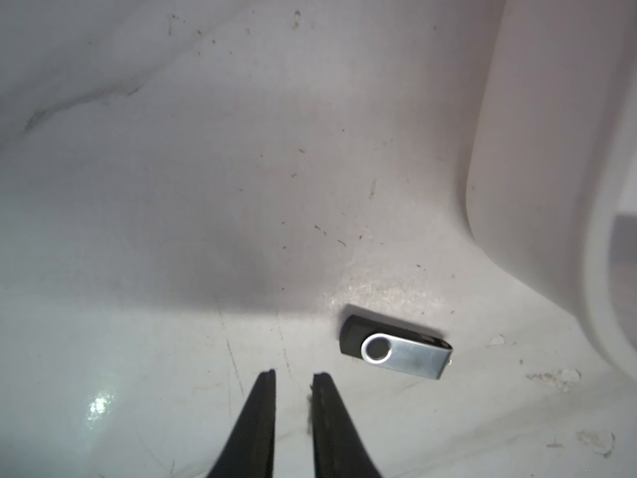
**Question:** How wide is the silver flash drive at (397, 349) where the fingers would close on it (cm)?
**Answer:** roughly 1.9 centimetres

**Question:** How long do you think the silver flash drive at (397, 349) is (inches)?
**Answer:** roughly 2.2 inches

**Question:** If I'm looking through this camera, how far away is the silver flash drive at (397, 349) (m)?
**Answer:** roughly 0.129 metres

